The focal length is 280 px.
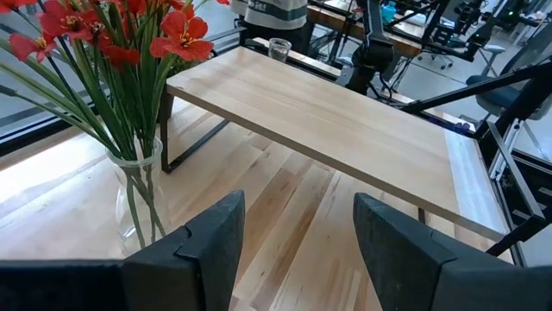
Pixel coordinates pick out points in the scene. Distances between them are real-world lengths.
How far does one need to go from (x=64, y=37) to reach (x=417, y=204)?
0.325 metres

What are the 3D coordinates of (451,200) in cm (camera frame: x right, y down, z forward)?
(17.9, 4.4, 28.6)

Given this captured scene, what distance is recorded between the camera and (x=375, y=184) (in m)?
0.293

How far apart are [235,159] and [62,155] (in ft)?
0.822

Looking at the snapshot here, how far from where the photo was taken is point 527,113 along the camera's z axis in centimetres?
63.1

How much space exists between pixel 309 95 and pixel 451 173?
0.676 ft

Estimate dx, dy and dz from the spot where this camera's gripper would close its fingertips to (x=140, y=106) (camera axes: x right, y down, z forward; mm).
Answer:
(-121, -60, 114)

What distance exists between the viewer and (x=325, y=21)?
1.767 metres

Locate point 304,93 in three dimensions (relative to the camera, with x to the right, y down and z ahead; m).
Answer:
(0.038, -0.091, 0.399)

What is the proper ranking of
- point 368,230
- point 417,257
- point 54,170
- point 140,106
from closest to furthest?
point 417,257
point 368,230
point 140,106
point 54,170

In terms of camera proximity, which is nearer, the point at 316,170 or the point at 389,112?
the point at 389,112

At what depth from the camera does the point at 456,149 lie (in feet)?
1.239

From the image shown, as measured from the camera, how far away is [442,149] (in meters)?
0.369

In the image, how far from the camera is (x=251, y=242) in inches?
14.33

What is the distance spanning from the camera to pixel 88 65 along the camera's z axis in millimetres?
190

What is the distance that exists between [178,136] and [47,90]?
297 mm

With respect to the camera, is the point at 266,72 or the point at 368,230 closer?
the point at 368,230

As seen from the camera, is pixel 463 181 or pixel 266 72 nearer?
pixel 463 181

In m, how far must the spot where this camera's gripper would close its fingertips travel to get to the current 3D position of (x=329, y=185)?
0.383

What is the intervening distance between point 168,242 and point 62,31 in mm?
176

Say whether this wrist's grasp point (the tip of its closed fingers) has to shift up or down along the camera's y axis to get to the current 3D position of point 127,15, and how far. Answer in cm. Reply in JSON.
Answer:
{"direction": "up", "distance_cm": 11.5}

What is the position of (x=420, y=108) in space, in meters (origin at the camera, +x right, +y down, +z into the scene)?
(0.374, -0.130, 0.728)

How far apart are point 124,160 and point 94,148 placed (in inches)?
9.29

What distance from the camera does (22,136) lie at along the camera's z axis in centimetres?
39.2

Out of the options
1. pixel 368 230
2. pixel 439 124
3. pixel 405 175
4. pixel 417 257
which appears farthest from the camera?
pixel 439 124

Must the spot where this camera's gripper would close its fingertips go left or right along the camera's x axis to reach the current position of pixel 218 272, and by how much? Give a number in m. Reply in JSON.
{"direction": "left", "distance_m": 0.026}

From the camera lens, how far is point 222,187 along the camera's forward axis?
0.426m
